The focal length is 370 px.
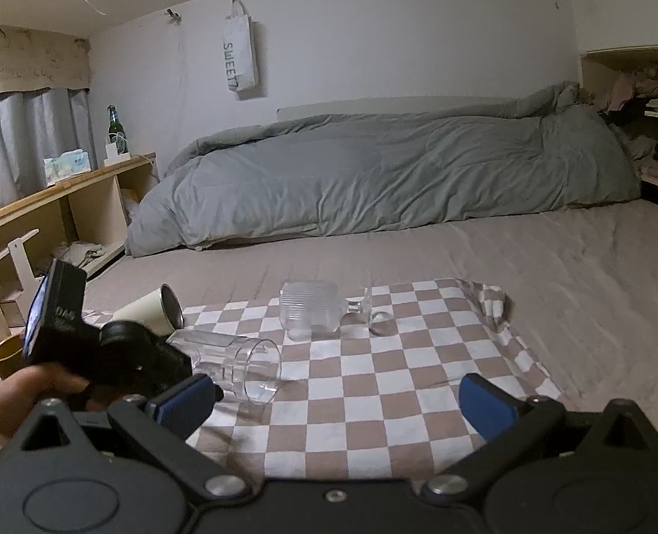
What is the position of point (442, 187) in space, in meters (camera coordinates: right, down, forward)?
(0.370, -0.261, 1.184)

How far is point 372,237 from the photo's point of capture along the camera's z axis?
1.130 m

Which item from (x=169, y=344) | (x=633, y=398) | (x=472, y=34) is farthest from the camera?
(x=472, y=34)

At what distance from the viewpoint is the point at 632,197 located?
3.555 feet

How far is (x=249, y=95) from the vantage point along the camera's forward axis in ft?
4.709

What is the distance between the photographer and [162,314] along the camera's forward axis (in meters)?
0.541

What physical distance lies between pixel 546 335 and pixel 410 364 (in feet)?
0.971

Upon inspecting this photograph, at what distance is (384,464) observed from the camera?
0.318 m

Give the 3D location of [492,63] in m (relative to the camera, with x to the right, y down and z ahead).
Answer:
(0.693, -0.881, 1.353)

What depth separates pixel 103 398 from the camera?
0.802 ft

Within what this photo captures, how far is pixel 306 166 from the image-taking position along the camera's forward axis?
1.229 meters

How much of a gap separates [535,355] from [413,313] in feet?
0.692

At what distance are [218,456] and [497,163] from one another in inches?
48.10

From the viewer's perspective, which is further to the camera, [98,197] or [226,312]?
[98,197]

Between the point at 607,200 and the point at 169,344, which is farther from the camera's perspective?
the point at 607,200

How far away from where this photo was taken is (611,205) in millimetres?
1082

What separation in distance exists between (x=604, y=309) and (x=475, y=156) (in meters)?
0.779

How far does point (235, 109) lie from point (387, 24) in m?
0.723

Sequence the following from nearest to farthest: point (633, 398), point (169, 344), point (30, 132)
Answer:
1. point (169, 344)
2. point (633, 398)
3. point (30, 132)

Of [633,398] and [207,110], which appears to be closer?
[633,398]

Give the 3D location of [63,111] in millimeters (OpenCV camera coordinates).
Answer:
(-1130, -675, 1225)

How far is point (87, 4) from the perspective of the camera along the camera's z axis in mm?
959

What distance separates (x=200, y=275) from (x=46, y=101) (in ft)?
3.449
